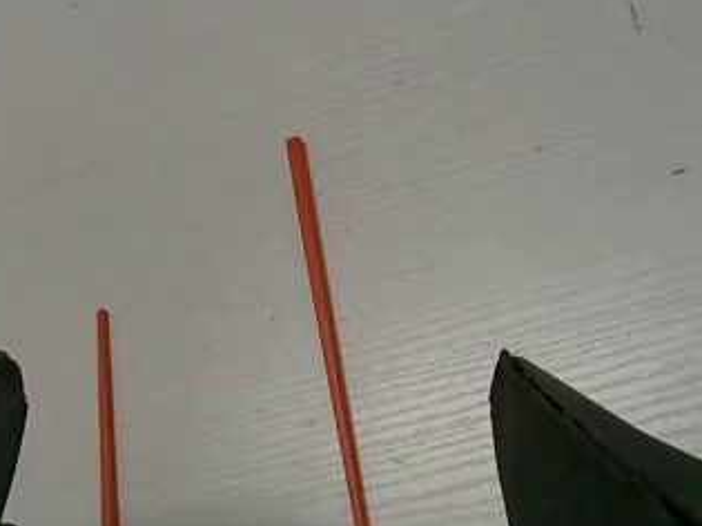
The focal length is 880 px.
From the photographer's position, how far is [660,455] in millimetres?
102

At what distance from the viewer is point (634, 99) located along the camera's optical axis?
0.34 meters

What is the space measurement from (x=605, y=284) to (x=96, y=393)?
21.3 centimetres

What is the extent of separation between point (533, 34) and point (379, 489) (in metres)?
0.19

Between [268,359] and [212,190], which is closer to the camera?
[268,359]

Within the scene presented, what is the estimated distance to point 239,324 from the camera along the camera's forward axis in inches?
14.22

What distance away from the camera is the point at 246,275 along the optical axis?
368 mm

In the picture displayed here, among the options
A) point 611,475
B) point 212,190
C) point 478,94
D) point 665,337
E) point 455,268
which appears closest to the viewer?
point 611,475

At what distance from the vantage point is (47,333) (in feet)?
1.28

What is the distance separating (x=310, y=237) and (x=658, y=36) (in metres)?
0.16

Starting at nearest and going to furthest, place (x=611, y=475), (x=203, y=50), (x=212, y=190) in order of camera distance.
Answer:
(x=611, y=475), (x=212, y=190), (x=203, y=50)

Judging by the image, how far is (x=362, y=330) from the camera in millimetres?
343

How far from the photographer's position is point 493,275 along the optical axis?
33.4 centimetres

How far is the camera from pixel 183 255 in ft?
1.25

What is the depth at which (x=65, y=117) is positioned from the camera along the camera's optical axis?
0.43m

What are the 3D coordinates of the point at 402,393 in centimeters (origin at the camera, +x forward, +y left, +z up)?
(33.0, -1.9, -4.9)

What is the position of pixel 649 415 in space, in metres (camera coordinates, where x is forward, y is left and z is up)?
(0.300, -0.100, -0.052)

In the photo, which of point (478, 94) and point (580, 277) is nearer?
point (580, 277)

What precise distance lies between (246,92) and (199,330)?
0.11m

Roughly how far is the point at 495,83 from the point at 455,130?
1.00 inches

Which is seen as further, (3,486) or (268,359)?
(268,359)

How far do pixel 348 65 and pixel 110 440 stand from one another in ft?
0.63

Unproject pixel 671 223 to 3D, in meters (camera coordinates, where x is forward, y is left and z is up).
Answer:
(0.320, -0.114, 0.014)
